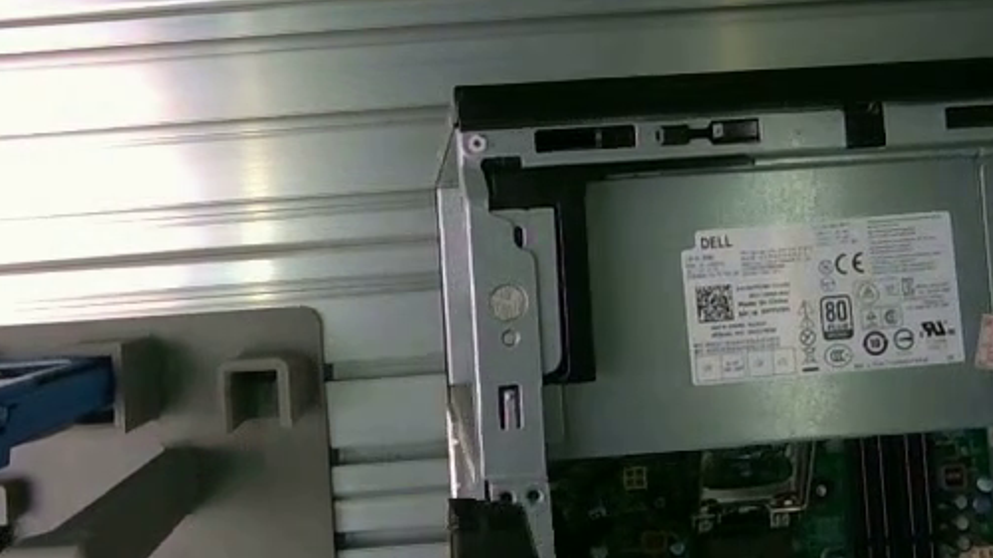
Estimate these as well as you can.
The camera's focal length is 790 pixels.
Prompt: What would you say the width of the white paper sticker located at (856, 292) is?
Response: 4.2 centimeters.

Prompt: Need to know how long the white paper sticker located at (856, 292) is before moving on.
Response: 7.8 centimeters.

